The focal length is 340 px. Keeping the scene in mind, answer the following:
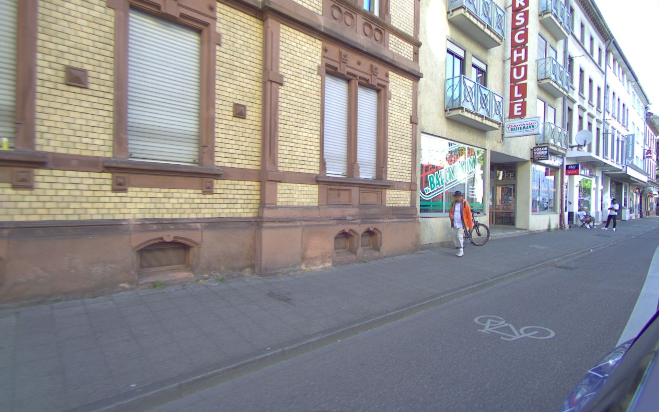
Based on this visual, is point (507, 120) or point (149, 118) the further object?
point (507, 120)

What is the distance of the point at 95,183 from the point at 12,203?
83 cm

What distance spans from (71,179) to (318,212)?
156 inches

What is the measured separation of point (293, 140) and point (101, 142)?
307cm

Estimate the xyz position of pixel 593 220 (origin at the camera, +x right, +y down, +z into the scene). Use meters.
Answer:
(15.74, 1.06, 19.99)

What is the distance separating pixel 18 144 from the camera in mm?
3975

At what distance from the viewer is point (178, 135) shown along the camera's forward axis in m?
5.36

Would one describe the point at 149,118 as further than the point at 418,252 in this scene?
No

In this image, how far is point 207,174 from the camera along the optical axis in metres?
5.43

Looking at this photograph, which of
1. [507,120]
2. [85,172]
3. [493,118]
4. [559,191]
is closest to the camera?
[85,172]

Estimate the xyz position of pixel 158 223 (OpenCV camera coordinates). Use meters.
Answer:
(-2.43, 0.30, 4.97)

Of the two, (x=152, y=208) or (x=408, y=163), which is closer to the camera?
(x=152, y=208)

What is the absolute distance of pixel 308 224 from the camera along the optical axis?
6526mm

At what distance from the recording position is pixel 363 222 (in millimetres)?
7544

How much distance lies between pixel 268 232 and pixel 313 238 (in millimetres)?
1044

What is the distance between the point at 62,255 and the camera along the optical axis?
13.7 feet

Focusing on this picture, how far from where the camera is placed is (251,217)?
6.01 meters

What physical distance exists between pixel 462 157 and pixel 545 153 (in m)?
6.20

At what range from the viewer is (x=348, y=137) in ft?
25.1

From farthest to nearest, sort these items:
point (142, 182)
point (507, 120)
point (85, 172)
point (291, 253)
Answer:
point (507, 120) → point (291, 253) → point (142, 182) → point (85, 172)

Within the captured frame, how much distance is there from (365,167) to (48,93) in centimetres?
584

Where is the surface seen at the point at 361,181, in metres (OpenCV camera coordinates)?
(0.81, -0.43, 7.55)

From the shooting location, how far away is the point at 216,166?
5.56m
